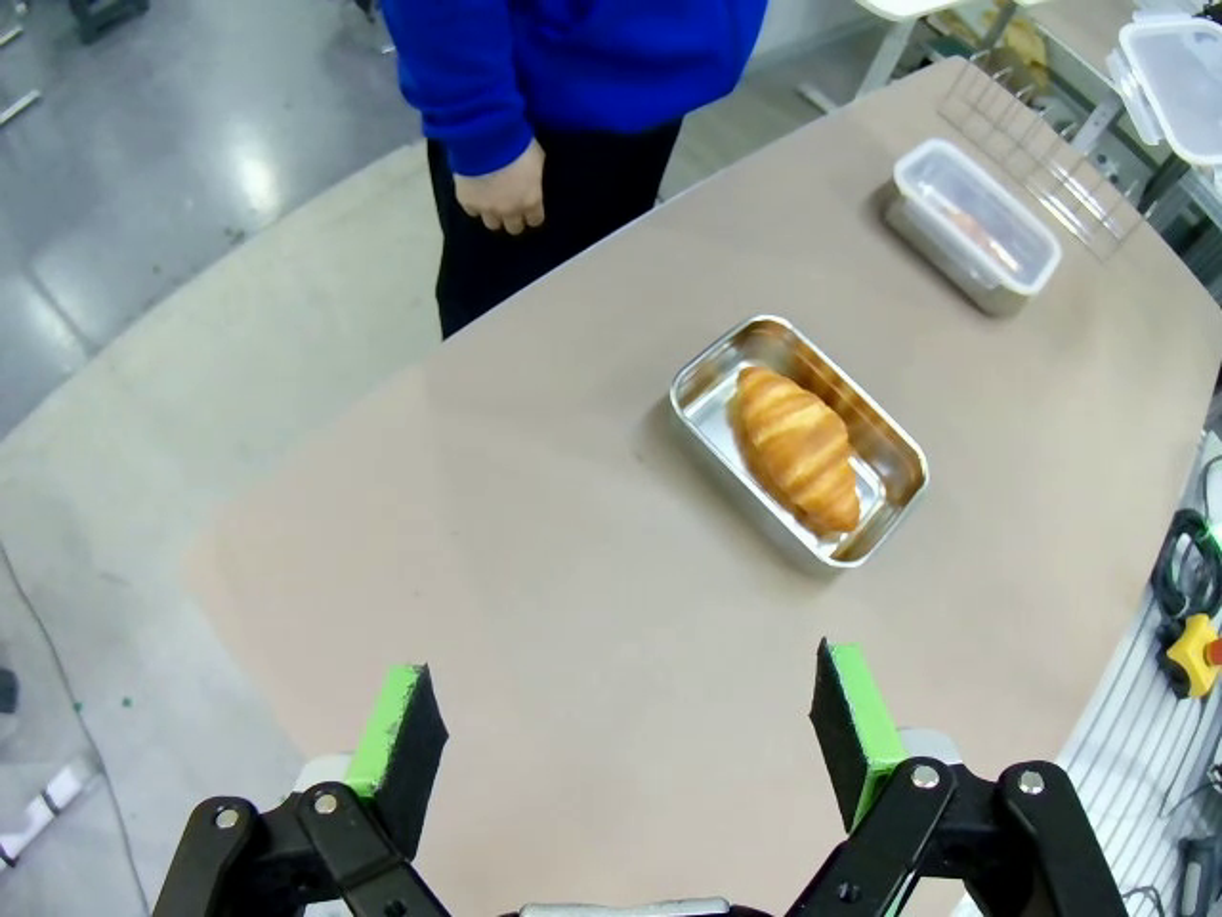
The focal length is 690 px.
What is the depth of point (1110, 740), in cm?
61.2
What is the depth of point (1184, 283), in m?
0.740
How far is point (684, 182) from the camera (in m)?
1.850
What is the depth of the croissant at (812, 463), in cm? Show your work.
Actual span ≈ 13.2 cm
Opposite edges: (738, 388), (860, 511)
Span in pixels = √((860 − 738)² + (511 − 388)²) = 173 px
Distance = focal length × actual span / span in pixels = 690 × 13.2 / 173 = 52.6 cm
